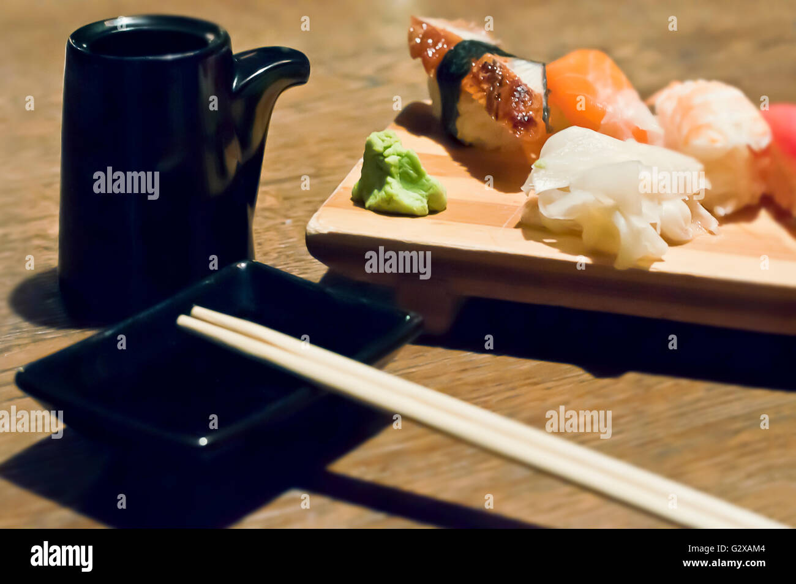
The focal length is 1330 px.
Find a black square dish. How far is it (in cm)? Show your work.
Position in the image: (204, 369)
Endpoints: (41, 401), (414, 315)
Apparent size = sqrt((414 - 41)^2 + (401 - 315)^2) = 383 px
Actual size ≈ 10.6 cm
Depth = focal length * actual size / apparent size = 1330 * 10.6 / 383 = 36.8 cm
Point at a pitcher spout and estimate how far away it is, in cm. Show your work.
Position in the image: (262, 90)
Endpoints: (243, 159), (281, 47)
Apparent size = sqrt((281 - 243)^2 + (159 - 47)^2) = 118 px
Actual size ≈ 3.7 cm
Depth = focal length * actual size / apparent size = 1330 * 3.7 / 118 = 41.7 cm
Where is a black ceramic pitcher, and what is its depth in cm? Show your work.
Position in the image: (161, 157)
Endpoints: (106, 320), (204, 21)
Apparent size = sqrt((204 - 106)^2 + (320 - 21)^2) = 315 px
Actual size ≈ 9.4 cm
Depth = focal length * actual size / apparent size = 1330 * 9.4 / 315 = 39.7 cm
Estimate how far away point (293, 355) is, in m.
0.353
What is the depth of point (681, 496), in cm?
31.4
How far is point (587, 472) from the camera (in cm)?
31.7
